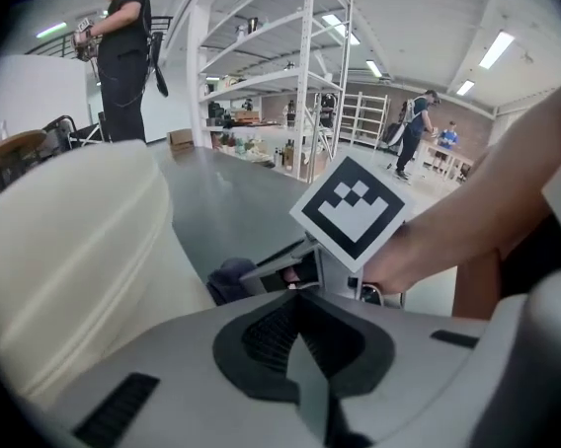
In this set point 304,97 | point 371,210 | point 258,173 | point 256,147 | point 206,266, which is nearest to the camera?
point 371,210

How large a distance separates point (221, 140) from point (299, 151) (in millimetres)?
1827

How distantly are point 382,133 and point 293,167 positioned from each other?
208.11 inches

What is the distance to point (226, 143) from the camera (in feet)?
7.09

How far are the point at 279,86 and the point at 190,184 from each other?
1.19 m

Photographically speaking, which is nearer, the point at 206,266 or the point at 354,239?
the point at 354,239

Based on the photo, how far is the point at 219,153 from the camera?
169.9cm

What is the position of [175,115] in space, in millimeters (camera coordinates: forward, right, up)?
(3666, -3518, 3425)

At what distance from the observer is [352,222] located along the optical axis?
0.09m

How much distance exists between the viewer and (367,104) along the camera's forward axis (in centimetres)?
378.2

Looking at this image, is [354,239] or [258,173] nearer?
[354,239]

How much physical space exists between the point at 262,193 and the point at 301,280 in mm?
779

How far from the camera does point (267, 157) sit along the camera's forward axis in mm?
1762

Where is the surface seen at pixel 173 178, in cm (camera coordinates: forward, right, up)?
(113.5, -94.3, 38.6)

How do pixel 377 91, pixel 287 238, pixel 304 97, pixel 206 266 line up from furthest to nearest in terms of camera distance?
pixel 377 91 > pixel 304 97 > pixel 287 238 > pixel 206 266

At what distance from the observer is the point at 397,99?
10.190 ft

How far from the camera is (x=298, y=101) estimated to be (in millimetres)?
784

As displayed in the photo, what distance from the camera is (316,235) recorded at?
10.2 centimetres

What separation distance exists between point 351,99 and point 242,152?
4992 millimetres

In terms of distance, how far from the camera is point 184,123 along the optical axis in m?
3.99

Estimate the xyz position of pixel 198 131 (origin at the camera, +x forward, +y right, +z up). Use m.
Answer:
(1.963, -1.324, 1.419)

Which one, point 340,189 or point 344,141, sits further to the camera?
point 344,141
